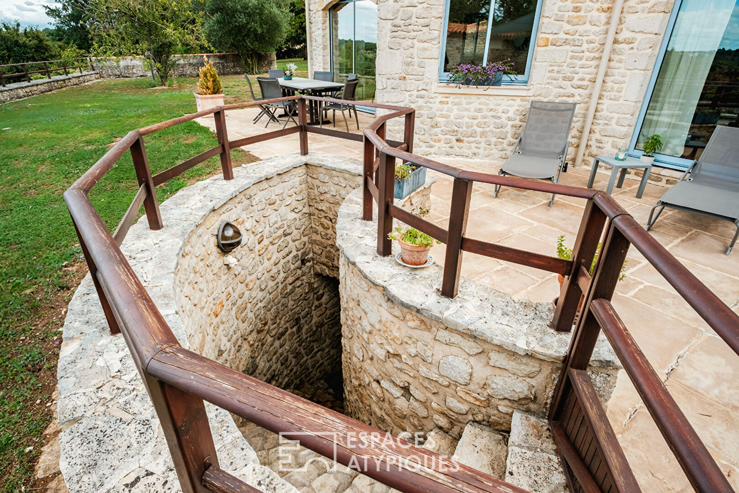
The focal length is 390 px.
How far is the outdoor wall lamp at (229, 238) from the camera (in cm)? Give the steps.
Edge pixels: (226, 221), (226, 251)
Actual span ~ 29.0 cm
Span in pixels = 251 - 221 = 30 px
Depth = focal length * actual span / span in pixels = 390 * 29.0 / 30 = 377.0 cm
